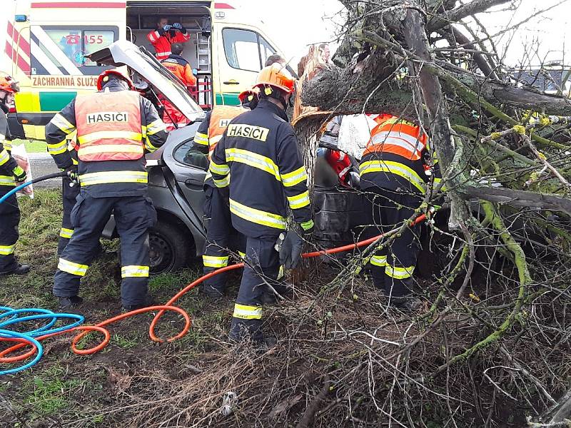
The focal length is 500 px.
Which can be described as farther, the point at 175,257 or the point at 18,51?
the point at 18,51

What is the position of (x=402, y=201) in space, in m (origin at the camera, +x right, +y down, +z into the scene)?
(0.89, -0.09, 3.81)

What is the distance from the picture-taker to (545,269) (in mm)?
2592

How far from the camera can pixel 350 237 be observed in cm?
438

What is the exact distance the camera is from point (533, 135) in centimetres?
242

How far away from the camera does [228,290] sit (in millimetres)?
4418

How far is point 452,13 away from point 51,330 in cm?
319

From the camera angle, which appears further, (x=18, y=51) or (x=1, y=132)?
(x=18, y=51)

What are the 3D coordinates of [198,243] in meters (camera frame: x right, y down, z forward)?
(-0.78, 0.26, 4.45)

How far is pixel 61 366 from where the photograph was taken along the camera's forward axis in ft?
10.5

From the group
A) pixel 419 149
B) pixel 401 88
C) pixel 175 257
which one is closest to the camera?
pixel 401 88

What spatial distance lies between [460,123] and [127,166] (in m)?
2.49

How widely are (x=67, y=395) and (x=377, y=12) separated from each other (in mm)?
2605

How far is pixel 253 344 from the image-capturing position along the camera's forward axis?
321 centimetres

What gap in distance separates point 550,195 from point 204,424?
6.34ft

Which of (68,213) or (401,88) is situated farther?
(68,213)

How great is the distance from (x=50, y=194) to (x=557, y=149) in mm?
6579

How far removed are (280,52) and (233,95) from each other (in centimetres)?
116

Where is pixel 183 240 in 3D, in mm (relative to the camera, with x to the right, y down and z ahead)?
(-933, 239, 4605)

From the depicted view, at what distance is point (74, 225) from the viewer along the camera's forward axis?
390 cm

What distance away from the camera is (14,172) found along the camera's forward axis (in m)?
4.75

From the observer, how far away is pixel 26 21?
790cm

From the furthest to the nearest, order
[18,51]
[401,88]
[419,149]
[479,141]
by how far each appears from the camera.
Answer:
1. [18,51]
2. [419,149]
3. [401,88]
4. [479,141]
